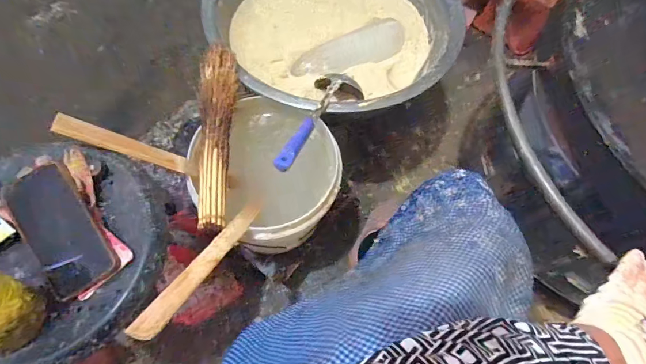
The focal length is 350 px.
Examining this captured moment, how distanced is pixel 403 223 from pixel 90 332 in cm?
48.4

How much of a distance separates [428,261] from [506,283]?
0.095 meters

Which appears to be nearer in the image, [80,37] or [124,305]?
[124,305]

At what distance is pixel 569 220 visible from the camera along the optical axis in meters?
0.452

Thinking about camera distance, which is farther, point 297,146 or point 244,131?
point 244,131

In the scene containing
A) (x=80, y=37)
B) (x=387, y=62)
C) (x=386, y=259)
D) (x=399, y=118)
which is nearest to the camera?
(x=386, y=259)

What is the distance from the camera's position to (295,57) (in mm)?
785

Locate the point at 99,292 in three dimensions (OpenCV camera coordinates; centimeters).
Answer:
(-26.5, 13.1, 41.5)

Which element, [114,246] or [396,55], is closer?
[114,246]

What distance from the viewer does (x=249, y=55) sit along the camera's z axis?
772mm

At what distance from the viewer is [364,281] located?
0.511 meters

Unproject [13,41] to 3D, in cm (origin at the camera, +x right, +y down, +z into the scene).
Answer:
(-98.2, -44.7, 111.0)

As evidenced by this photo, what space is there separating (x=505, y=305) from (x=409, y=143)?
72.5cm

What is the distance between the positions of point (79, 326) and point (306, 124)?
1.270 ft

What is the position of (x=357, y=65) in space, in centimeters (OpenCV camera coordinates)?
(8.0, -27.1, 81.7)

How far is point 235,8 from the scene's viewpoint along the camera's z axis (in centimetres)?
80.1

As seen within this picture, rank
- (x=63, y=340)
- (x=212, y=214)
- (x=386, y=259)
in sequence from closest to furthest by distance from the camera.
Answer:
(x=63, y=340)
(x=212, y=214)
(x=386, y=259)

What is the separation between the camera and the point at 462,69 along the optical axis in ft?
4.110

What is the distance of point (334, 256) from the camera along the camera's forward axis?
87.6cm

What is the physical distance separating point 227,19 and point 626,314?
834 millimetres

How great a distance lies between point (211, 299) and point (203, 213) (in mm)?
451

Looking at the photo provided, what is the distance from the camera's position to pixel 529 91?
0.622 m

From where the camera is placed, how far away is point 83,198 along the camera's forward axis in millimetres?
438
